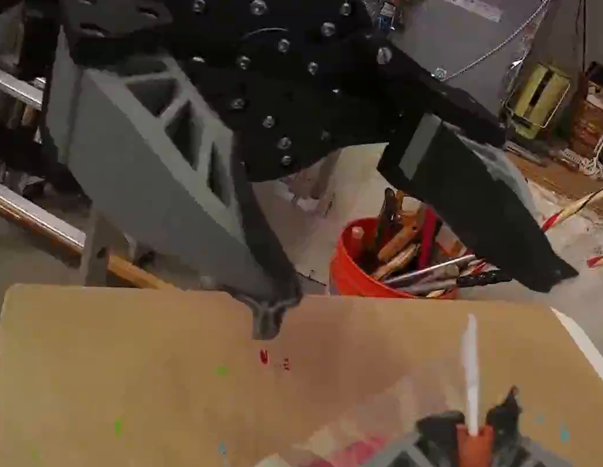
Find the depth of point x=4, y=243. Roughly is fine. Answer: Approximately 1.6 m
how far is it point x=345, y=195 to point x=393, y=324
Roughly is fine. Answer: Approximately 1.1 m
Give me the depth of point x=191, y=306. Roughly is fine. Answer: Approximately 0.4 m
